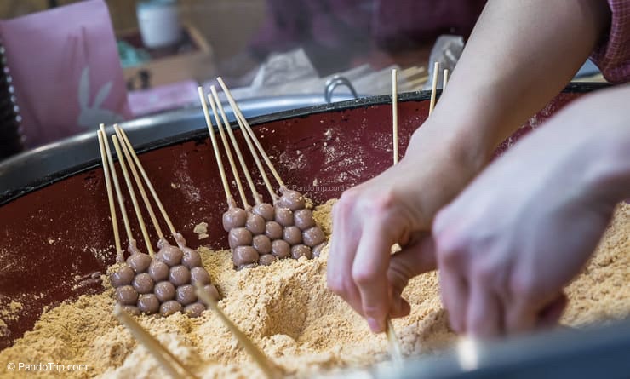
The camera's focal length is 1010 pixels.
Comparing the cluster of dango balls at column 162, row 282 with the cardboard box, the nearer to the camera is the cluster of dango balls.
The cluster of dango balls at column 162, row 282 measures 8 cm across.
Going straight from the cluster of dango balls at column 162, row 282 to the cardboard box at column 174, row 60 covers 86 cm.
